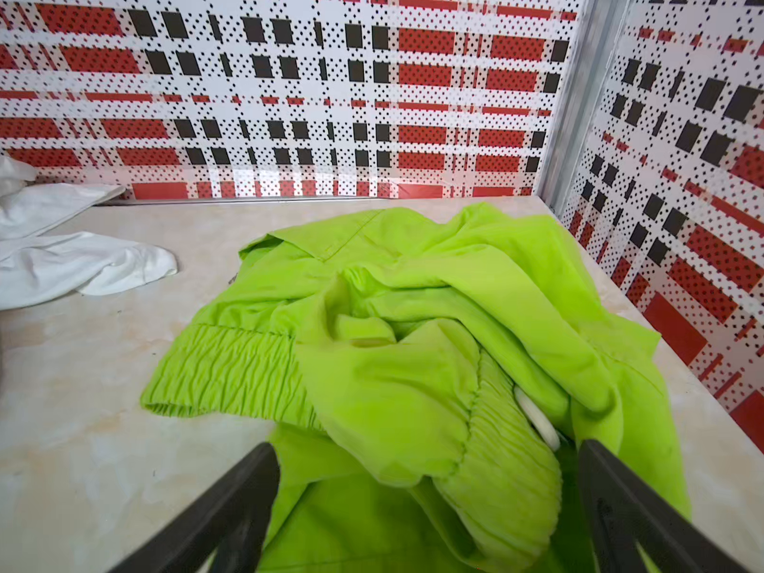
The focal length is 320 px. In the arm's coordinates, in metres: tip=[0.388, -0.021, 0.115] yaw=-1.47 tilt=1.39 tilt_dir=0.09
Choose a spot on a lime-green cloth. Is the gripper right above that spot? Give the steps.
Lime-green cloth: at (414, 307)
Where the gripper would land: (424, 488)
Gap right in the image ≈ -0.006 m
Gap up in the image ≈ 0.082 m
Image right, in the arm's axes = (cos(yaw), sin(yaw)) = (cos(-1.47), sin(-1.47)) = (0.101, -0.995)
Image up, in the arm's axes = (-sin(yaw), cos(yaw)) = (0.995, 0.101)
Move = gap right · image right + gap up · image up = -0.006 · (0.101, -0.995) + 0.082 · (0.995, 0.101) = (0.081, 0.014) m
Goal = tip + move = (0.388, -0.021) + (0.081, 0.014) = (0.469, -0.007) m
Length of the move = √(0.081² + 0.014²) = 0.082 m
Lined up (within 0.02 m)? 0.082 ≥ 0.02, so no
